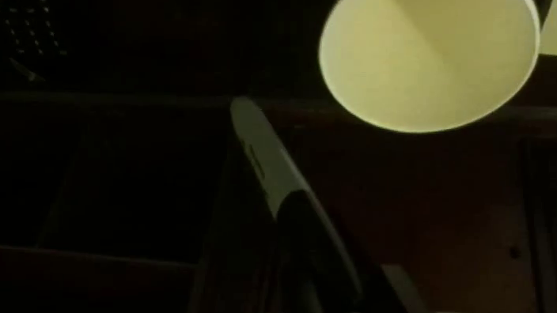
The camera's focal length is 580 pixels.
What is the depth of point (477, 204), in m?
0.37
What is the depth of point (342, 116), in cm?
42.7
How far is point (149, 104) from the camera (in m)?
0.45
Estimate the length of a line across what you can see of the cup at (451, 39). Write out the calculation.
Actual size ~ 8.5 cm
Edges: (321, 39), (539, 39)
Apparent size = 539 - 321 = 218 px
